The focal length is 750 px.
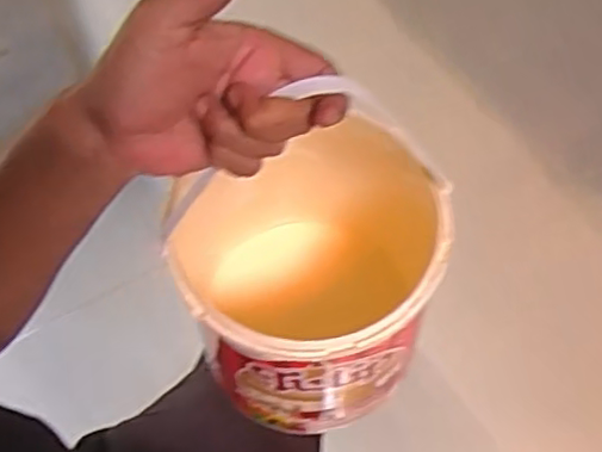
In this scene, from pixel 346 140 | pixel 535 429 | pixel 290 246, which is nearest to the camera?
pixel 346 140

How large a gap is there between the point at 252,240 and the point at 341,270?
0.089m

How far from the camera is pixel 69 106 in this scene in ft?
1.212

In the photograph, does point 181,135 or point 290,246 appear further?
point 290,246

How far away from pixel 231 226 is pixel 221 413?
0.174m

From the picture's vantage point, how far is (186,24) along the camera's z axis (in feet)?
1.103

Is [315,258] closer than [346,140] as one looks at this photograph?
No

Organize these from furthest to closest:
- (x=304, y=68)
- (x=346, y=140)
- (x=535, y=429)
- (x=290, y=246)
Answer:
(x=535, y=429) > (x=290, y=246) > (x=346, y=140) > (x=304, y=68)

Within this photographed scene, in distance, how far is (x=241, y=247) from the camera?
631mm

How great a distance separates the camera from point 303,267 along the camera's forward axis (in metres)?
0.649

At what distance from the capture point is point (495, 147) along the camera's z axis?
756 mm

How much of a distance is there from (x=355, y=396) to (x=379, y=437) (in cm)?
73.1

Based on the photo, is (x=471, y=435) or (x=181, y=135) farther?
(x=471, y=435)

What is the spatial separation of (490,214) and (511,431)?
0.448 metres

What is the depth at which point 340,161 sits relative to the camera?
0.576 meters

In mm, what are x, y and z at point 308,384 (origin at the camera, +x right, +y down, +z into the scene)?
(5, 104, 495)

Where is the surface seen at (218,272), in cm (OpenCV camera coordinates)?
(-6.9, 3.9, 63.3)

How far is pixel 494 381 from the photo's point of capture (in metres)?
1.120

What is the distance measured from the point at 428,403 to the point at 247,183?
70.6 centimetres

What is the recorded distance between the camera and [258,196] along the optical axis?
2.000ft

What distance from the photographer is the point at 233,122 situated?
375 mm

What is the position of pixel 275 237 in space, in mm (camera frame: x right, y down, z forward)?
(-21, 10, 635)

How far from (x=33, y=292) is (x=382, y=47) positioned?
19.86 inches
